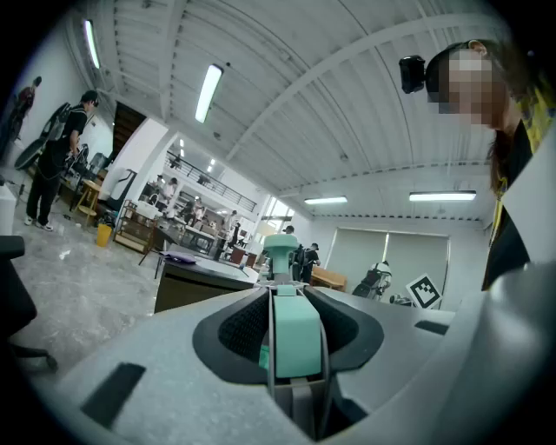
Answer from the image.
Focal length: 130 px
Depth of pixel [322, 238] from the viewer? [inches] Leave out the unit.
190.9
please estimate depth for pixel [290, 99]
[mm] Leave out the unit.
1419
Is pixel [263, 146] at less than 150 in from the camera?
yes
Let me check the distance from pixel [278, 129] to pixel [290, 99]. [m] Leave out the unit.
0.644
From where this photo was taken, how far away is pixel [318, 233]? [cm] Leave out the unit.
504.9
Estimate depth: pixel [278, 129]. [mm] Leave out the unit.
2032
